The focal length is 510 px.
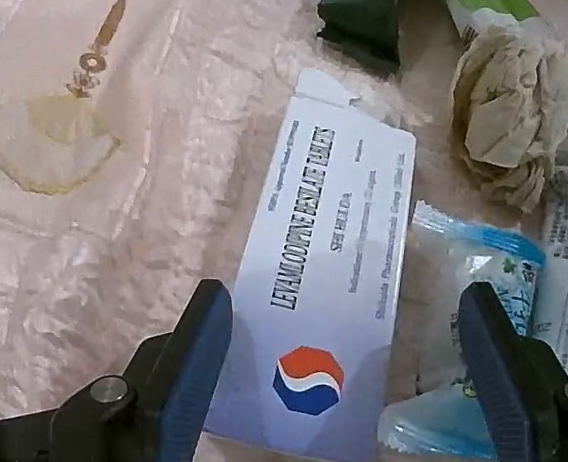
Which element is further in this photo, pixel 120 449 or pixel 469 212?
pixel 469 212

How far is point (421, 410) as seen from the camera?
12.7cm

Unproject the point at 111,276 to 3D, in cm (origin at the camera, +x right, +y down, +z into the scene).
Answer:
(-5.1, 1.4, 14.6)

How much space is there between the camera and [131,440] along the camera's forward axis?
75 millimetres

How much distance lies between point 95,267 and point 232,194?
0.052 m

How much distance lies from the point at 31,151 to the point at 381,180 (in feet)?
0.404

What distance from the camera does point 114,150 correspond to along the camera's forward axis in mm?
169

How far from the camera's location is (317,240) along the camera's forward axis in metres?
0.141

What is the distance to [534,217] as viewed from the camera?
0.176m

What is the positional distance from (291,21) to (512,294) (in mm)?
139

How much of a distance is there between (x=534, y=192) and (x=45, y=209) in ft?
0.557

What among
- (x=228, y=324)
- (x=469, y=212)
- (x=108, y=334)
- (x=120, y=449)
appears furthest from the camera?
(x=469, y=212)

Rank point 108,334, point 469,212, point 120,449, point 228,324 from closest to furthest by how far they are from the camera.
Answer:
point 120,449 < point 228,324 < point 108,334 < point 469,212

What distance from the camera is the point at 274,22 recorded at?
19.9 centimetres

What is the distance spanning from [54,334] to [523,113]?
0.161m

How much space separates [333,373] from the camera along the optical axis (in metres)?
0.126

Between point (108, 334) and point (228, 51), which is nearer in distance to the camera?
point (108, 334)

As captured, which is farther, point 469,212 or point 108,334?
point 469,212

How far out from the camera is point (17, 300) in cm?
14.0

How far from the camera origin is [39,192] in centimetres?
16.1

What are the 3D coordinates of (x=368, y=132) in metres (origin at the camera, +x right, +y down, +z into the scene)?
(0.027, -0.031, 0.160)

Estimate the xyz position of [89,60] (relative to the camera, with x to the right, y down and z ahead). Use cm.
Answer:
(-7.9, -6.6, 18.6)

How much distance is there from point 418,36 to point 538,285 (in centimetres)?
12.3
